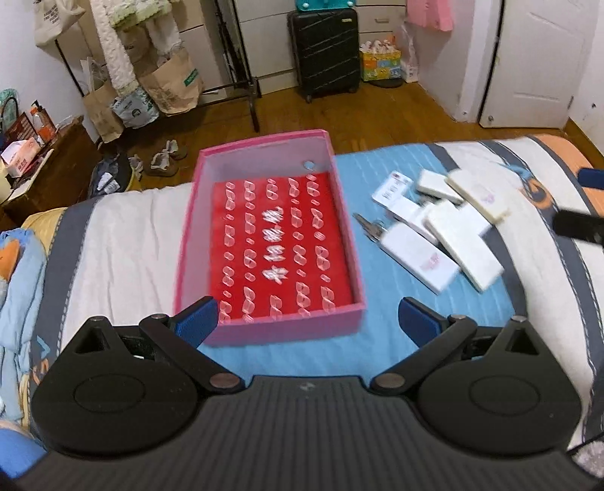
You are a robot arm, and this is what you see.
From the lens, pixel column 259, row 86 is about 154.3 cm away.
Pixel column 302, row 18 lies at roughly 108.5 cm from the camera.
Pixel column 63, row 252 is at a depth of 48.8 cm.
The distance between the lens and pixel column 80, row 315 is 39.8 cm.
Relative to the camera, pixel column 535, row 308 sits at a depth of 29.6 cm.
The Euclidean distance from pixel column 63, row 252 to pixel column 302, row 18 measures 136.1 cm.
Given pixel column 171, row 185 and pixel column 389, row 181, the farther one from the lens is pixel column 171, row 185.
